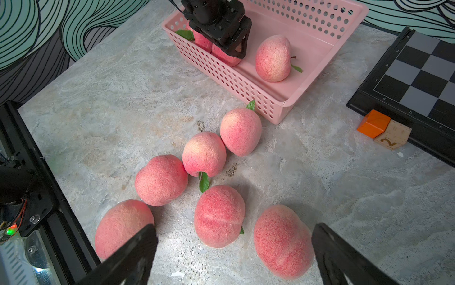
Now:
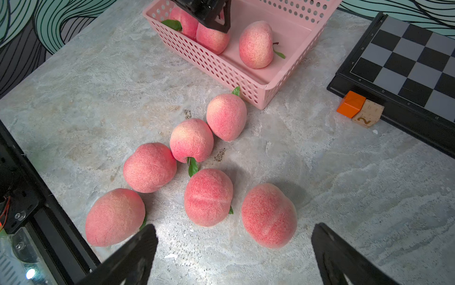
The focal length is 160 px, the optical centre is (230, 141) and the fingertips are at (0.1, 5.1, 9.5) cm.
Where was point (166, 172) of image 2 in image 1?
[178, 187]
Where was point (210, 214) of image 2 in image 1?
[221, 236]
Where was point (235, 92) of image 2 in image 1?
[250, 106]
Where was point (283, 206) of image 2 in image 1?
[300, 235]
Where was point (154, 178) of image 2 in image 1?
[165, 192]
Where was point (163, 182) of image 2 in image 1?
[174, 196]
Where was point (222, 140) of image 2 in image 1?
[235, 155]
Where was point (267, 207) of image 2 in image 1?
[282, 234]
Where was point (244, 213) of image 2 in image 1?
[257, 237]
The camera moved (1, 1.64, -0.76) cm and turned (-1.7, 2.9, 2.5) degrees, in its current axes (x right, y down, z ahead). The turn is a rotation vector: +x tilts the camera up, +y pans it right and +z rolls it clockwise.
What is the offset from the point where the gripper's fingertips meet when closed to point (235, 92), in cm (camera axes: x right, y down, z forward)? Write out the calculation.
In image 1: (250, 106)
Lens distortion: small, but non-square pixels can throw off triangulation
Depth by eye ≈ 31.2 cm
Right of the camera ≈ 1.1 cm
Down from the camera ≈ -8.8 cm
From the fingertips = (right, down, depth) - fingertips = (1.1, -8.8, 31.2) - (0.1, 5.1, 9.5) = (1.0, -13.9, 21.7) cm
Is that point where the fingertips would close? no
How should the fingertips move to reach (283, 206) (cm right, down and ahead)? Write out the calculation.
In image 1: (300, 235)
Lens distortion: small, but non-square pixels can throw off triangulation
Depth by eye ≈ 20.8 cm
Right of the camera ≈ 6.9 cm
Down from the camera ≈ 8.0 cm
From the fingertips = (right, down, depth) - fingertips = (6.9, 8.0, 20.8) - (0.1, 5.1, 9.5) = (6.8, 2.9, 11.3) cm
Is that point where the fingertips would close? no
